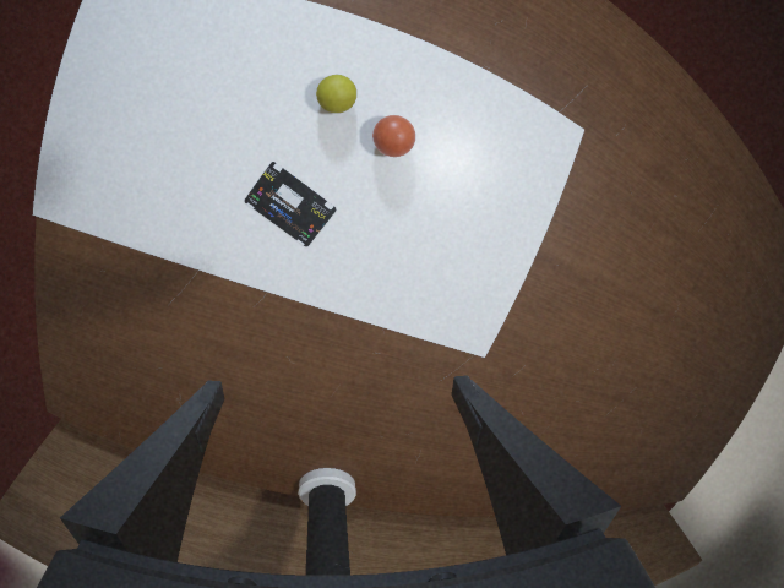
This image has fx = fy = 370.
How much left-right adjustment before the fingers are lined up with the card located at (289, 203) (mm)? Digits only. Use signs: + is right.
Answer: -48
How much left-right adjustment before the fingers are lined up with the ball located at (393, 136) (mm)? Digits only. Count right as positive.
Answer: 54
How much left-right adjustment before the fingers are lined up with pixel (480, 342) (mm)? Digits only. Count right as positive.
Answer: 186
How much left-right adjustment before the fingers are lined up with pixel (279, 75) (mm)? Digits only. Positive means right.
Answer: -56
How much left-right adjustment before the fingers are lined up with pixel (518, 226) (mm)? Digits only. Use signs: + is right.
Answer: 215
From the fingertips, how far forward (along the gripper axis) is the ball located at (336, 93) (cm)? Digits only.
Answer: 24.0
